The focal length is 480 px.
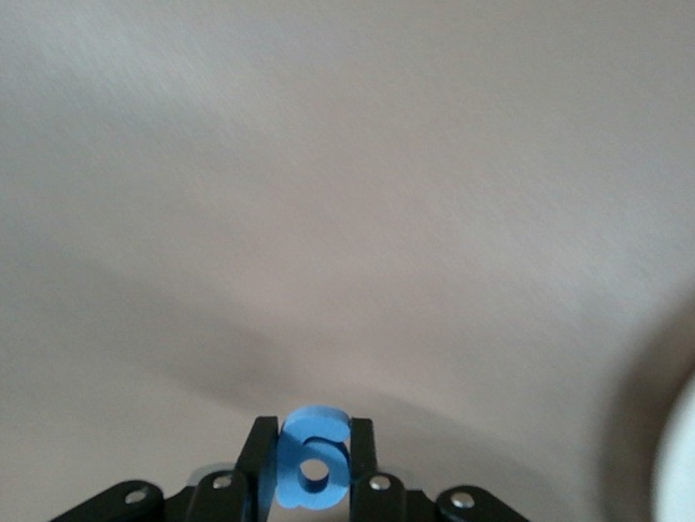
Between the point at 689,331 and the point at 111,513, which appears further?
the point at 689,331

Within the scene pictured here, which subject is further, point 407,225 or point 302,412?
point 407,225

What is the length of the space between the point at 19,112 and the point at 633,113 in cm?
24.8

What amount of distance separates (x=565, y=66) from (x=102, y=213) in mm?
197

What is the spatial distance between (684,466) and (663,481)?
0.01m

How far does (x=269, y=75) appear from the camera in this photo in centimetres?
19.4

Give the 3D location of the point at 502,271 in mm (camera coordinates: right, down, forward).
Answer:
(65, 5, 203)

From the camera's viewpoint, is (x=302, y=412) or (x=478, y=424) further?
(x=478, y=424)

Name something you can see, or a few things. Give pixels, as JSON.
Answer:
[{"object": "blue letter", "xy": [311, 460]}]

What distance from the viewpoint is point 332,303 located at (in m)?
0.20

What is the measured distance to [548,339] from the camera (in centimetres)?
20.7

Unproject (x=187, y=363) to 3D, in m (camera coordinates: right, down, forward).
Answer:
(-0.070, 0.045, 0.208)

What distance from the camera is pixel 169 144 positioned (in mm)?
197

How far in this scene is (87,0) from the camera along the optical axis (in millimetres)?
190

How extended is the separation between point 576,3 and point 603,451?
0.19 metres

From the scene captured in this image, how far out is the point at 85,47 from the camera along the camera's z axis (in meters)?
0.19

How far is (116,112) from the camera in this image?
19.5 cm

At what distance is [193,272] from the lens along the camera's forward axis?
0.665ft
